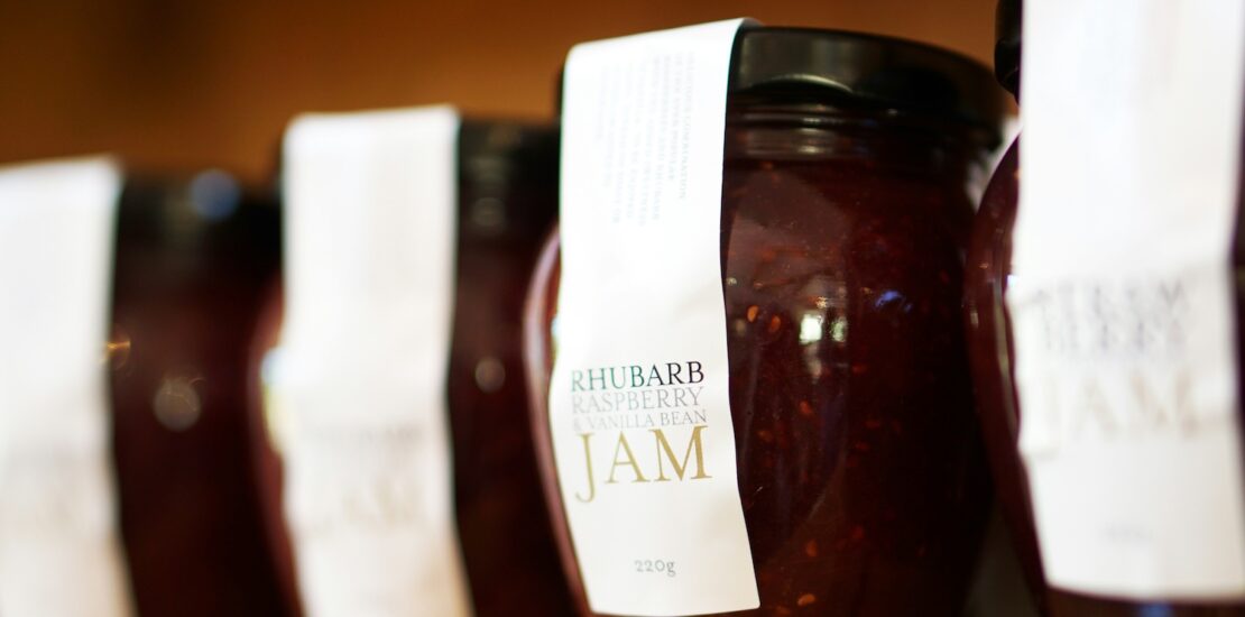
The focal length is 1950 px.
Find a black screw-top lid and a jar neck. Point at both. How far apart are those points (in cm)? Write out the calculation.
Black screw-top lid: at (867, 74), depth: about 27.3 cm
Jar neck: at (852, 137), depth: about 27.8 cm
Difference across the image: about 0.9 cm
Depth difference = 27.8 - 27.3 = 0.5 cm
Distance = sqrt(difference across the image^2 + depth difference^2) = sqrt(0.9^2 + 0.5^2) = 1.0 cm
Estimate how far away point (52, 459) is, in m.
0.357
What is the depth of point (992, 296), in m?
0.252
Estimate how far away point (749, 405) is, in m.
0.264
